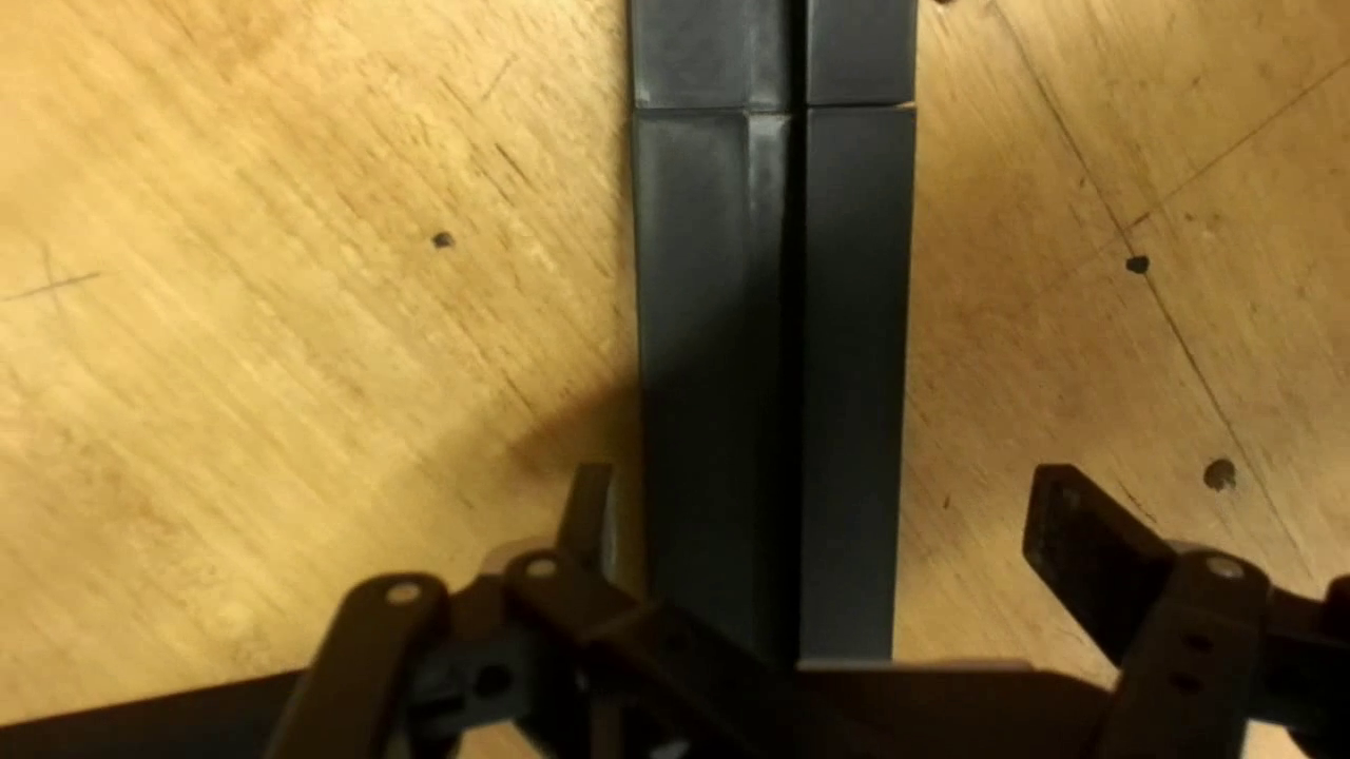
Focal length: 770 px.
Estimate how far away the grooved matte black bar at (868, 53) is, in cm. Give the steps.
Physical size ≈ 2.5 cm
Edge pixels: (806, 53), (914, 53)
Size in the image = 914 − 806 = 108 px
Depth = focal length × physical size ÷ size in the image = 770 × 2.5 ÷ 108 = 17.8 cm
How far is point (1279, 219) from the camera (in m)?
0.210
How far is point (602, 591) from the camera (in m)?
0.109
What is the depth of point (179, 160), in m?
0.169
